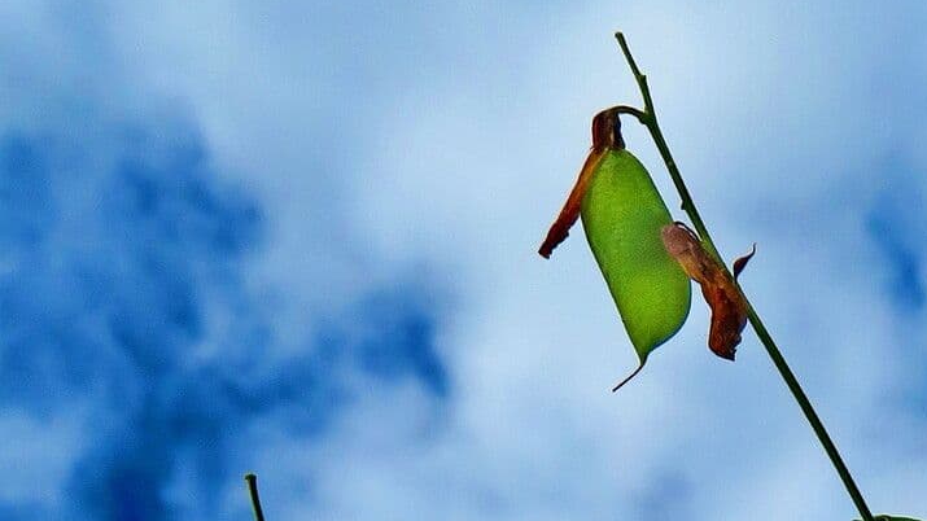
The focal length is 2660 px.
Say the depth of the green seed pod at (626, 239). Estimated at 20.0 cm.
